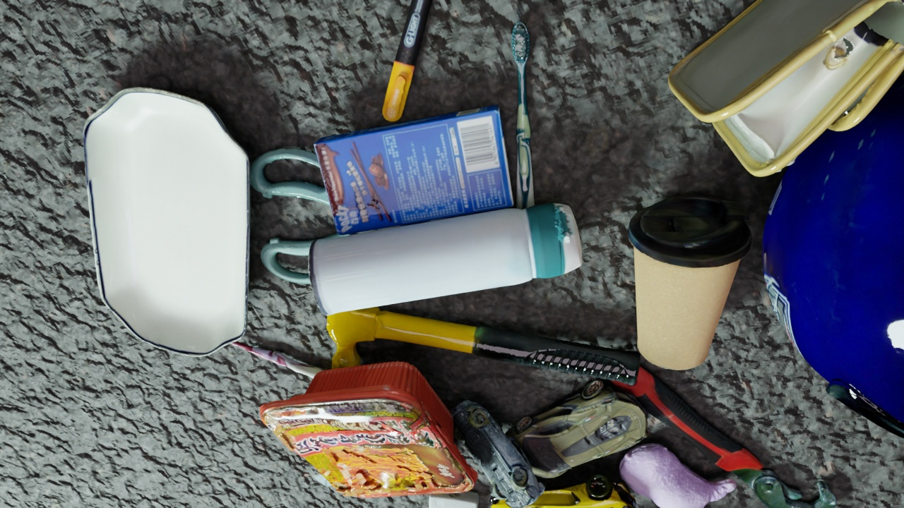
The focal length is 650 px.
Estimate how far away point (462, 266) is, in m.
0.516
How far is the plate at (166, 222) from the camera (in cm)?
61.5
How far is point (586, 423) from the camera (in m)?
0.631
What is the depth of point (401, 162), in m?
0.541
